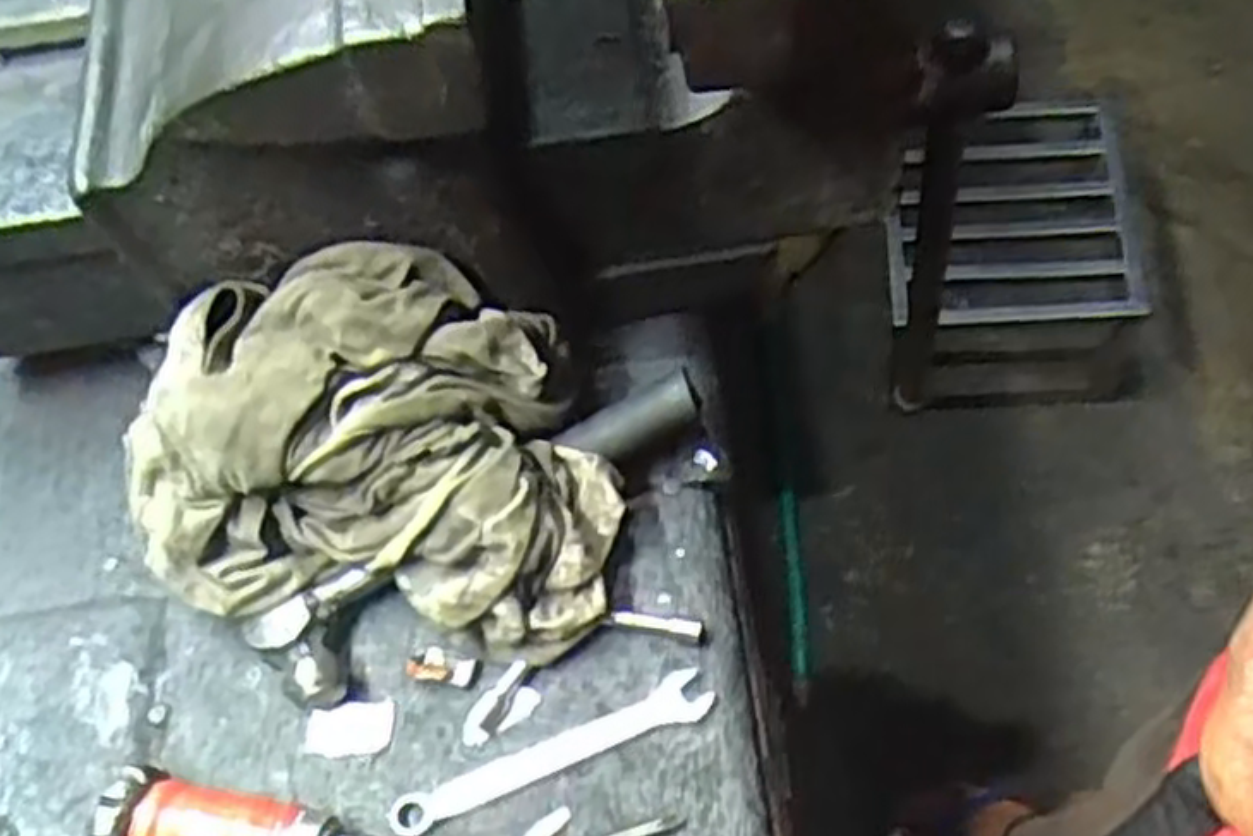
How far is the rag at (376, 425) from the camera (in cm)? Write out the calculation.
Endpoints: (127, 479), (619, 479)
Physical size ≈ 23.2 cm
Apparent size = 619 - 127 = 492 px
Focal length ≈ 1180 px
Depth = focal length × physical size / apparent size = 1180 × 23.2 / 492 = 55.6 cm
